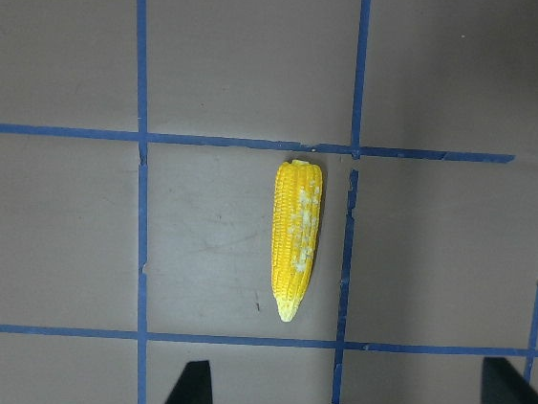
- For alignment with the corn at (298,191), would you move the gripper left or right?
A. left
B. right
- A.
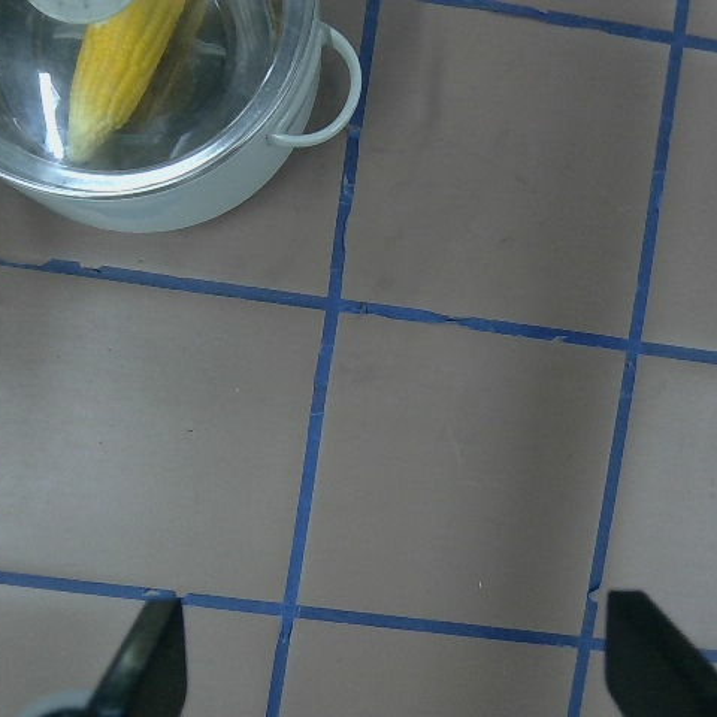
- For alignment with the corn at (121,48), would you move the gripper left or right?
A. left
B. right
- A.
